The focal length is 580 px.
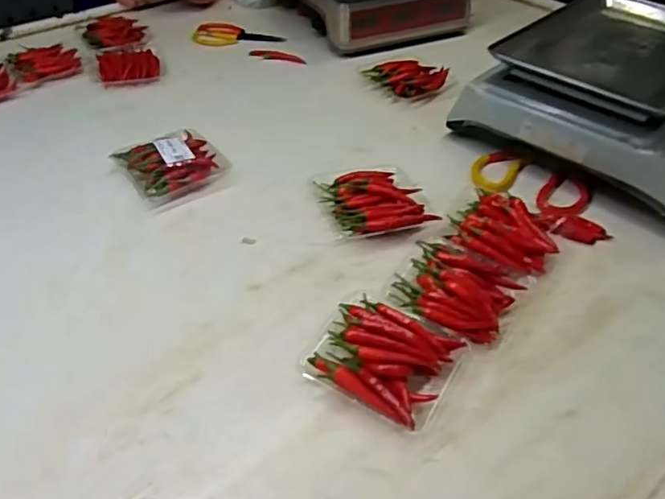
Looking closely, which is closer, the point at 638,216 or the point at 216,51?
the point at 638,216

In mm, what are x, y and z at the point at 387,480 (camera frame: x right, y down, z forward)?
(42, 190, 492)

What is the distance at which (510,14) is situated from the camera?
1.262 metres

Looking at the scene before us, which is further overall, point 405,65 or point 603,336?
point 405,65

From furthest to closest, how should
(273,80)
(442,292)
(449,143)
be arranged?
(273,80) → (449,143) → (442,292)

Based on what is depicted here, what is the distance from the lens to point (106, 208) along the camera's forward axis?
27.56 inches

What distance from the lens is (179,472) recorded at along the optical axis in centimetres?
46.8

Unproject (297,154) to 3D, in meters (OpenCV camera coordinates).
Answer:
(-0.055, -0.139, 0.842)

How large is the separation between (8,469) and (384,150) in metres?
0.640

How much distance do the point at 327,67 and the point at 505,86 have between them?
0.331 m

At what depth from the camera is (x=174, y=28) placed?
1.108 metres

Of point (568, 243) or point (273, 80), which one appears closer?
point (568, 243)

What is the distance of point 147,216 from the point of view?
694 mm

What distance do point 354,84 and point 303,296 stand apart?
0.501 m

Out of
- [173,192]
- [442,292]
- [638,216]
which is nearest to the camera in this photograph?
[442,292]

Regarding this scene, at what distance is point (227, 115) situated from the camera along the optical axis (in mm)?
918

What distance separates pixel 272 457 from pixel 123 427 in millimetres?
134

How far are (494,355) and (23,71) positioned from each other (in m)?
0.856

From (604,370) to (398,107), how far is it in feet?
1.699

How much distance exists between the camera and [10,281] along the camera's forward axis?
599 mm

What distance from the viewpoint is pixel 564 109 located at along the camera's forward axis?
2.629ft

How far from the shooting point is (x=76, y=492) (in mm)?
444

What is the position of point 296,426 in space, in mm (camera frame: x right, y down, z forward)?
(-35, 158, 518)
